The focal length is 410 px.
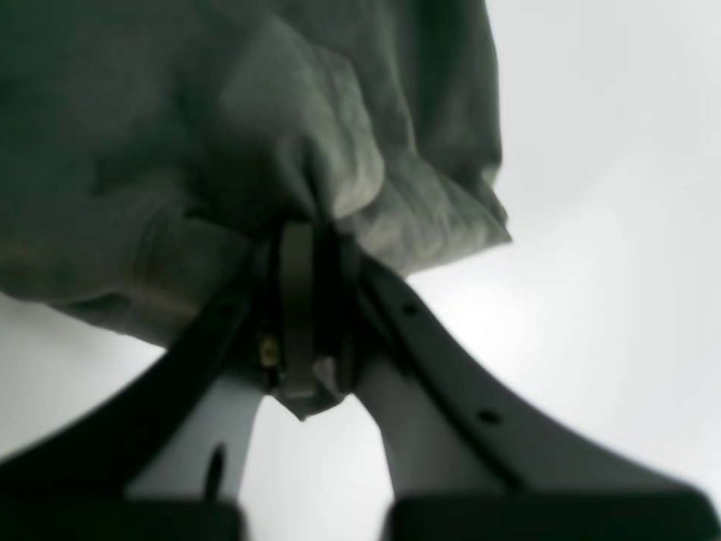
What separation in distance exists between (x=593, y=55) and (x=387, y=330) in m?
0.206

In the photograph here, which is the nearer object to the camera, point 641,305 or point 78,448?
point 78,448

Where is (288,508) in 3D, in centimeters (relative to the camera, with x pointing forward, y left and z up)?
(23.2, 4.1, -13.6)

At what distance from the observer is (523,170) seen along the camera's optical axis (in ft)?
0.712

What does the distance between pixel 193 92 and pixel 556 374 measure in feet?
0.774

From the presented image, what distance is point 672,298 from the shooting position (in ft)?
0.827

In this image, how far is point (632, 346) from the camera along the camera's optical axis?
0.834ft

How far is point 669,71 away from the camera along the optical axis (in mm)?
223

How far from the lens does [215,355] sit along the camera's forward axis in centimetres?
6.9

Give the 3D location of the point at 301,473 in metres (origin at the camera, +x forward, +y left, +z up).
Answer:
(0.228, 0.033, -0.114)

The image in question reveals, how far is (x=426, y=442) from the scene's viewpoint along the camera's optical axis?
2.68 inches

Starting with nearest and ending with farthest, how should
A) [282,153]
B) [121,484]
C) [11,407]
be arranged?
[121,484] < [282,153] < [11,407]

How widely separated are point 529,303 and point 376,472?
0.127 m

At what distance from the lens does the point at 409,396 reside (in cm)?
7.2

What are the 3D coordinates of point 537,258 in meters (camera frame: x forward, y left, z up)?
(0.229, -0.093, 0.007)

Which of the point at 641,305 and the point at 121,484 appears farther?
the point at 641,305

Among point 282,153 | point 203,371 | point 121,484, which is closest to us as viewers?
point 121,484

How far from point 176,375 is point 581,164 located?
22.5 centimetres

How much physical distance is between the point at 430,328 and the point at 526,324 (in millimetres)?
175

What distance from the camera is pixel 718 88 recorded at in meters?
0.231

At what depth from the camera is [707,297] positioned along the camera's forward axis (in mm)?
258

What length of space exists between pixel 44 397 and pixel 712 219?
1.206ft

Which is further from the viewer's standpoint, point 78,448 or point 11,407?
point 11,407
